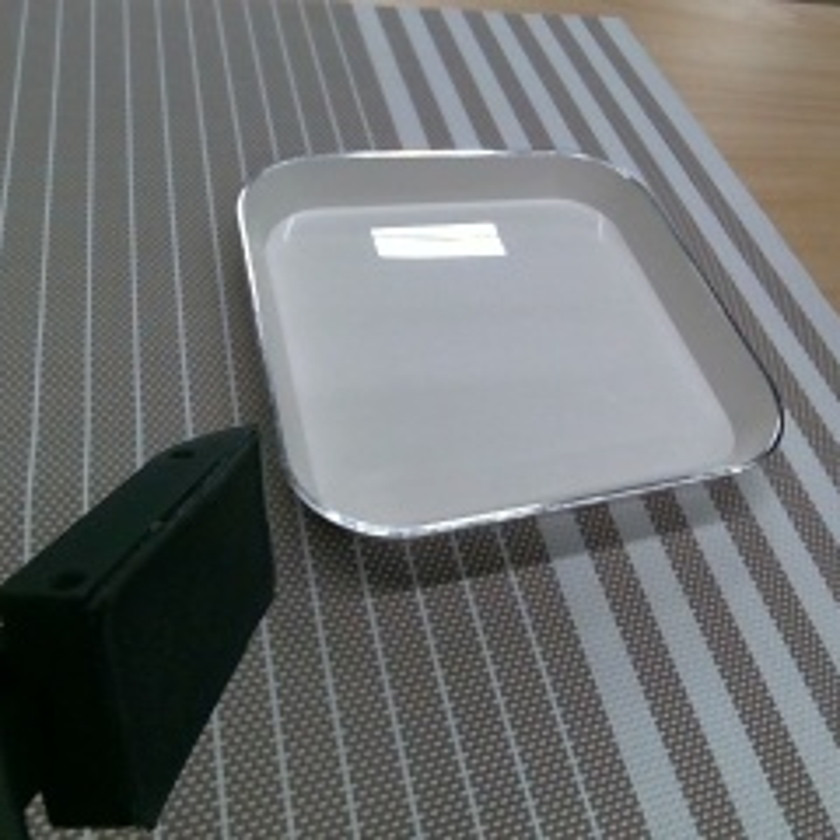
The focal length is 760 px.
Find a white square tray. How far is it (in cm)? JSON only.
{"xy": [495, 348], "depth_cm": 25.0}
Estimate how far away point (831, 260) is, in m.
0.321
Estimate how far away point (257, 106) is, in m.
0.302
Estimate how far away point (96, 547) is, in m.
0.066
